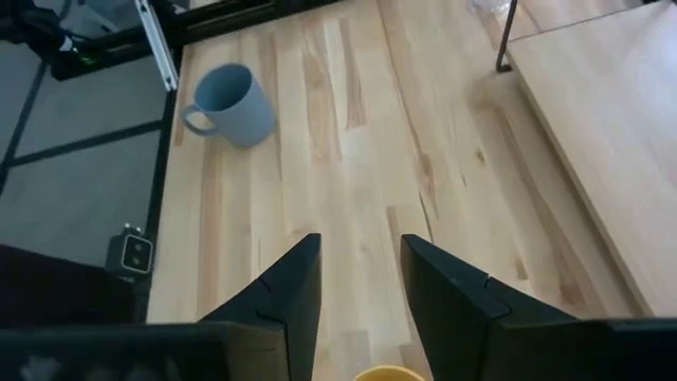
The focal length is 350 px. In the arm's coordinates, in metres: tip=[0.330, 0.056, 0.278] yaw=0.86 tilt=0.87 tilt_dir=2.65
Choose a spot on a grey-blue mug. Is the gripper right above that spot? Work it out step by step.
Grey-blue mug: pixel (236, 89)
Spot straight below the gripper: (415, 334)
Gap right in the image ≈ -0.220 m
Gap up in the image ≈ 0.324 m
Image right, in the arm's axes = (cos(yaw), sin(yaw)) = (cos(0.86), sin(0.86)) = (0.652, 0.758)
Image up, in the arm's axes = (-sin(yaw), cos(yaw)) = (-0.758, 0.652)
Move = gap right × image right + gap up × image up = -0.220 × (0.652, 0.758) + 0.324 × (-0.758, 0.652) = (-0.389, 0.044) m
Target = tip + move = (0.330, 0.056) + (-0.389, 0.044) = (-0.059, 0.100) m
Distance to move = √((-0.389)² + 0.044²) = 0.391 m
Lined up (within 0.02 m)? 0.391 ≥ 0.02, so no
